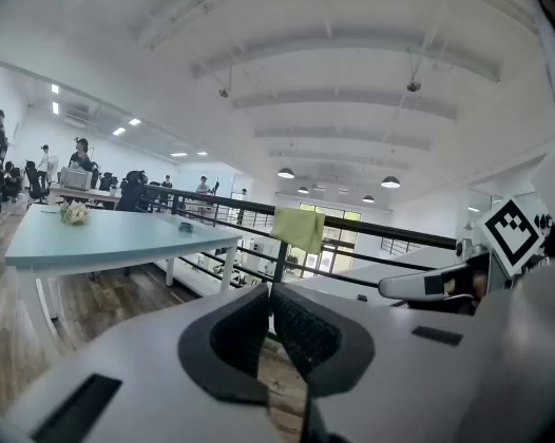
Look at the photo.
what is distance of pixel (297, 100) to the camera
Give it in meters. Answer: ~3.147 meters
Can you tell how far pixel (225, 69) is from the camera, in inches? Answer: ~87.4 inches
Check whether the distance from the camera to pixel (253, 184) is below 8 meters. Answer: yes
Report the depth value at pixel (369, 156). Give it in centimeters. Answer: ~491.7 centimeters
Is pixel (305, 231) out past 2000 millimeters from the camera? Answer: no
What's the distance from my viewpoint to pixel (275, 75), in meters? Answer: ~2.586 meters
